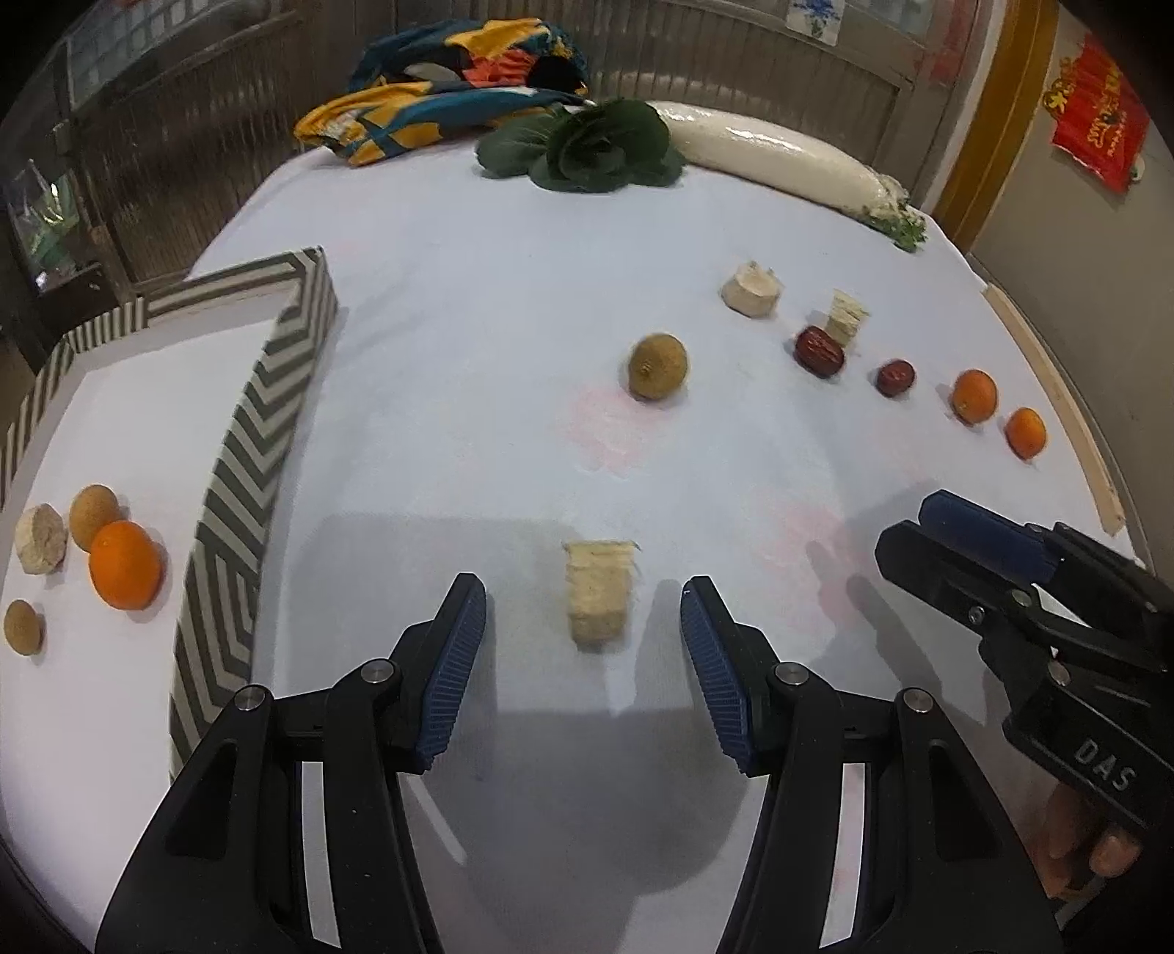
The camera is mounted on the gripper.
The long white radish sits 32.9 centimetres from the camera.
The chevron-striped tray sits 11.0 centimetres from the camera.
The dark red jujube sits 18.9 centimetres from the camera.
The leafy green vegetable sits 29.3 centimetres from the camera.
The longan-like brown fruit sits 16.1 centimetres from the camera.
